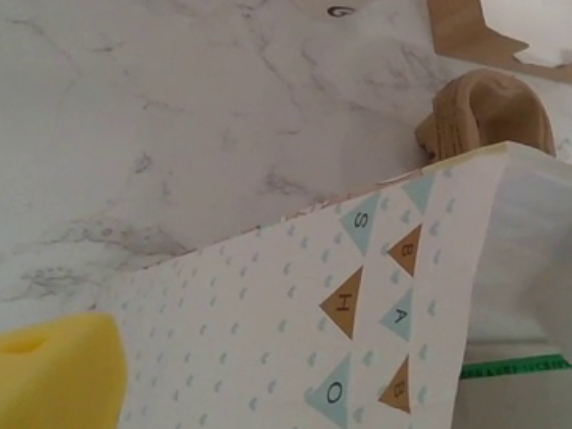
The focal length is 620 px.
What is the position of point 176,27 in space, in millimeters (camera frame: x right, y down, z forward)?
(-69, -119, 398)

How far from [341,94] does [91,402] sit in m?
0.390

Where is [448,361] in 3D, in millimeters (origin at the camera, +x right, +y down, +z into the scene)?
(31, 28, 119)

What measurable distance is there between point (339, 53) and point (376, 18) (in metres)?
0.056

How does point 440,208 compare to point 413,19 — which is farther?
point 413,19

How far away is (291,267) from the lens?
18.4 cm

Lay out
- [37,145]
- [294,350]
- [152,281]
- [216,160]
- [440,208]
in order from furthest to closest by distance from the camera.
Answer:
1. [216,160]
2. [37,145]
3. [152,281]
4. [294,350]
5. [440,208]

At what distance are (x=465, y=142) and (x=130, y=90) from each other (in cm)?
22.0

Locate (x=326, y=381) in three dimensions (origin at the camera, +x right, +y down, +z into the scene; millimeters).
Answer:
(10, 40, 152)

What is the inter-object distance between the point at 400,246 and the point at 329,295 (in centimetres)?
2.7

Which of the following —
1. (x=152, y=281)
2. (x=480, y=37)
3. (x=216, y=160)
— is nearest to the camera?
(x=152, y=281)

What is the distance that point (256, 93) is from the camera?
1.376ft

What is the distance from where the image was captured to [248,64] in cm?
42.1

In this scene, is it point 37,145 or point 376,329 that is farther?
point 37,145

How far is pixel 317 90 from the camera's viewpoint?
44.7 cm

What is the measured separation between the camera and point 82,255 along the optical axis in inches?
13.59

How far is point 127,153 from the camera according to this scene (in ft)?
1.203

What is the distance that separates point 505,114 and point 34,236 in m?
0.337

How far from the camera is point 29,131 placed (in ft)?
1.122

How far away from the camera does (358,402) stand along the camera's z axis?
5.51 inches

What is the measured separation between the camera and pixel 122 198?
1.186 feet

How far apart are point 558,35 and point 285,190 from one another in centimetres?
33.7

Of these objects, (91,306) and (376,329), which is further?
(91,306)
